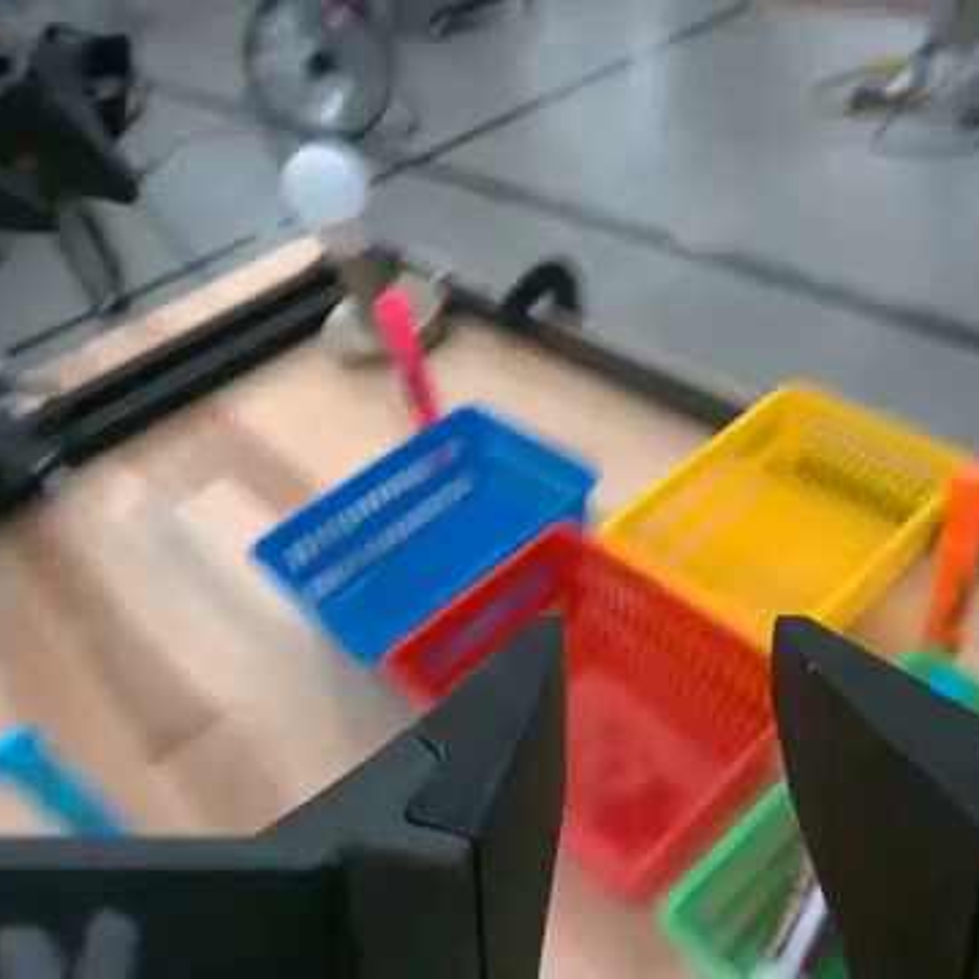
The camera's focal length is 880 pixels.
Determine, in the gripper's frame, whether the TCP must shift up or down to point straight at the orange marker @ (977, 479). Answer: Down.
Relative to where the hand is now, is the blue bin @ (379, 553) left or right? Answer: Left.
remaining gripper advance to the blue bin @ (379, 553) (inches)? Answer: 14 in.
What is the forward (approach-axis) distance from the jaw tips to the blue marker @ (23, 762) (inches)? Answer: 6 in.
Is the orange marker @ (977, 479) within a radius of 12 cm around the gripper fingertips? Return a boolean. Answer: False
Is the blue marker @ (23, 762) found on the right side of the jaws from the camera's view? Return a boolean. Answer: False
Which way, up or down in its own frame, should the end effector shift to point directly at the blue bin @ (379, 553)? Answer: Down.
